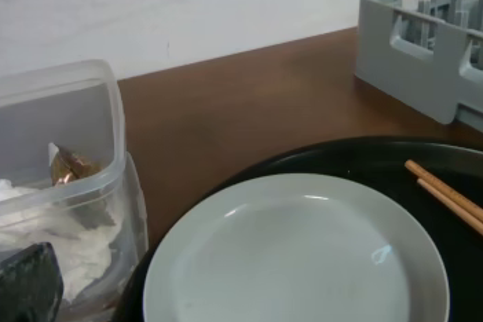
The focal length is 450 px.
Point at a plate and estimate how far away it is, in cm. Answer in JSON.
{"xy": [296, 269], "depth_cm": 30.6}
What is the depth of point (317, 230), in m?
0.33
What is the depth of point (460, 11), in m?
0.61
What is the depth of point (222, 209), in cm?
34.2
